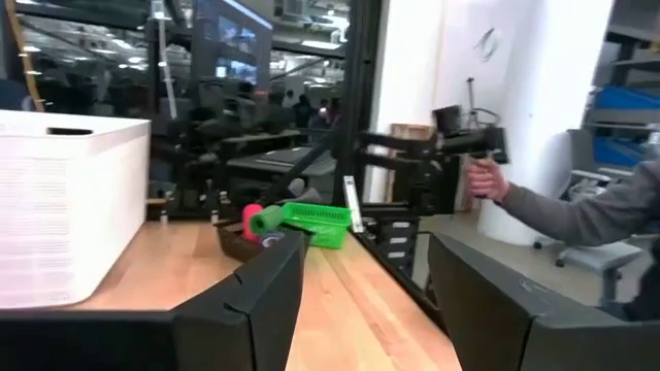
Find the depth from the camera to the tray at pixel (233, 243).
56.3 centimetres.
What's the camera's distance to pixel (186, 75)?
71.0 centimetres.
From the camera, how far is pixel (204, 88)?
69.3 centimetres.
